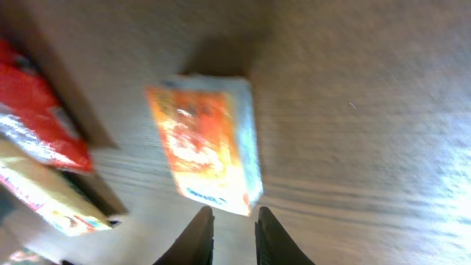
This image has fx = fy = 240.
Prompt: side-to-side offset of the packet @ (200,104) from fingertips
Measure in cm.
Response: left by 1.5 centimetres

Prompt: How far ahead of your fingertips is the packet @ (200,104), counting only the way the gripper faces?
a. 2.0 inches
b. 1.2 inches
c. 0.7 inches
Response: b

